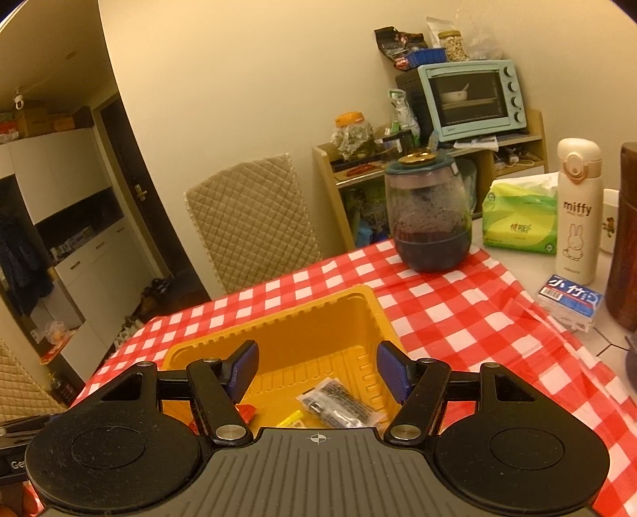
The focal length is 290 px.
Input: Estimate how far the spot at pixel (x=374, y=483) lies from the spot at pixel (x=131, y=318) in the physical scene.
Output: around 284.6 centimeters
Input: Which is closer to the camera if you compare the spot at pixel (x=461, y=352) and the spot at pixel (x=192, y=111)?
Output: the spot at pixel (x=461, y=352)
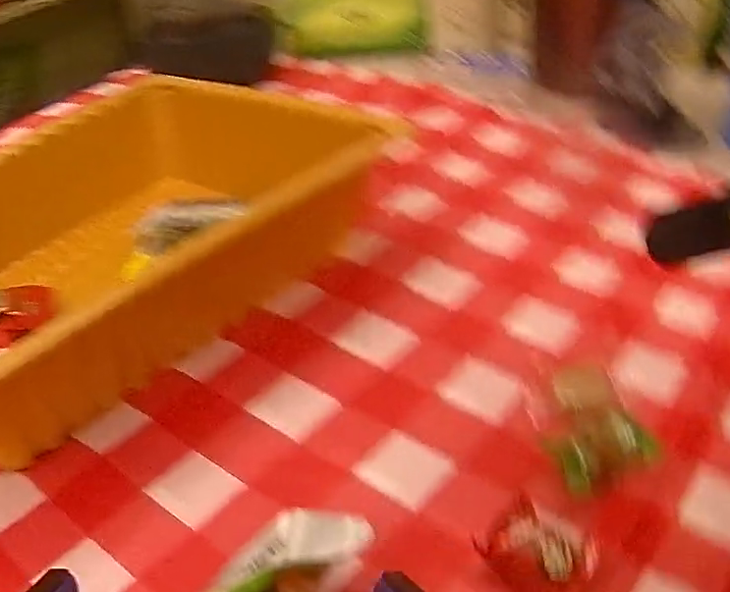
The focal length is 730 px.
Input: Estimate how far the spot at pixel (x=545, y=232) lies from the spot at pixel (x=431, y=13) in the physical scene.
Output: around 31.9 centimeters
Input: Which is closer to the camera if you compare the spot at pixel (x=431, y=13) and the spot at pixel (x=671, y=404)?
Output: the spot at pixel (x=671, y=404)
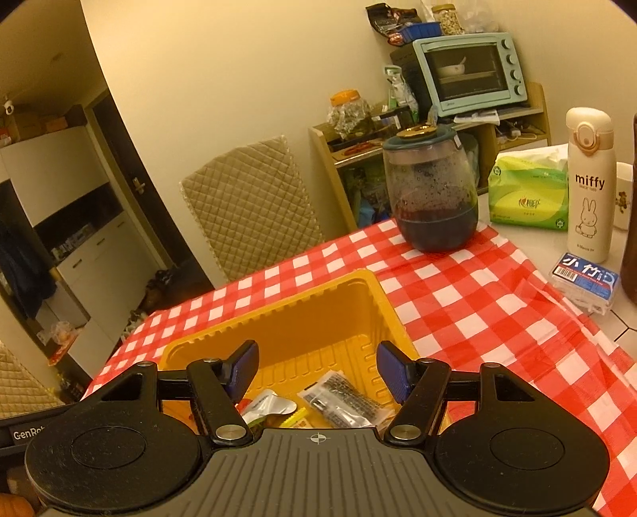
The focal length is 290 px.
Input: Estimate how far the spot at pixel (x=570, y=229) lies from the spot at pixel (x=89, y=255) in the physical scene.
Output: around 281.4 centimeters
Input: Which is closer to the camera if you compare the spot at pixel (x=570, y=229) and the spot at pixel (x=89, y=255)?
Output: the spot at pixel (x=570, y=229)
